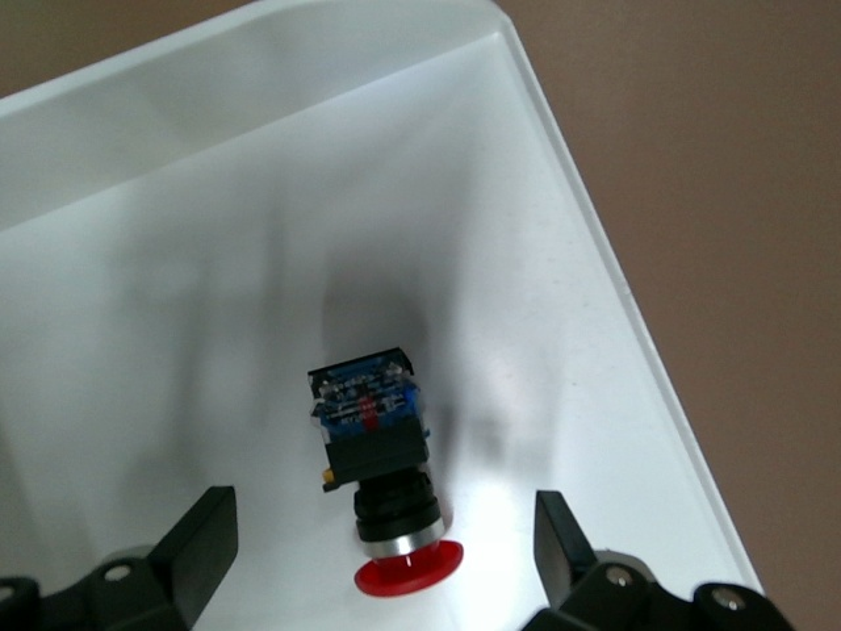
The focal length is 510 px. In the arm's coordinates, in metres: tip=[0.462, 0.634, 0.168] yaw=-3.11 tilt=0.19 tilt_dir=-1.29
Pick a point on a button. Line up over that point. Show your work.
Button: pixel (384, 473)
Spot straight below the gripper: (391, 499)
Offset right in the picture ≈ -0.003 m
Offset up in the picture ≈ 0.008 m
Picture right, in the arm's axes = (cos(yaw), sin(yaw)) = (cos(-3.11), sin(-3.11)) = (-1.000, -0.032)
Picture up, in the arm's axes = (-sin(yaw), cos(yaw)) = (0.032, -1.000)
Move = offset right * picture right + offset up * picture up = -0.003 * (-1.000, -0.032) + 0.008 * (0.032, -1.000) = (0.003, -0.008) m
New position = tip + move = (0.462, 0.634) + (0.003, -0.008) = (0.465, 0.626) m
Distance to move = sqrt(0.003^2 + (-0.008)^2) = 0.009 m
Lined up to begin with (within 0.02 m)? 0.009 < 0.02, so yes
